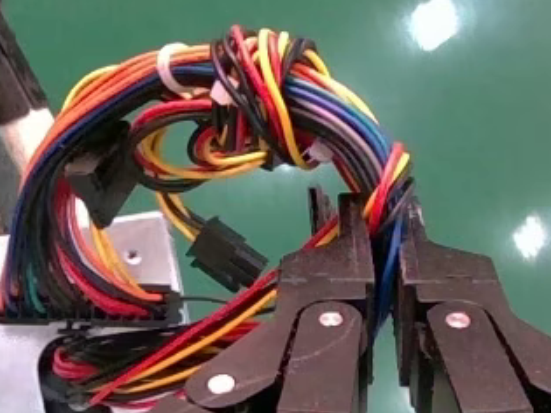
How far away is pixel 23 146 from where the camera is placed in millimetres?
385

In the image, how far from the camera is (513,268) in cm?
231.1

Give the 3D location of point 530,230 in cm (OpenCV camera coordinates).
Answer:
(82.9, 7.6, 241.7)

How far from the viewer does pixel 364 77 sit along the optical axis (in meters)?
1.941

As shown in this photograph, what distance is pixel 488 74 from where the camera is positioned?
2353mm

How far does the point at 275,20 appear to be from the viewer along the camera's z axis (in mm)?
1752

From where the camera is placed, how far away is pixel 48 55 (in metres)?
1.359

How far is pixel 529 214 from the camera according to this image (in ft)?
7.932

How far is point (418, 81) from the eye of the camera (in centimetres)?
209.8

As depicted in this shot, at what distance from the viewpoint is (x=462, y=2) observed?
229.9cm
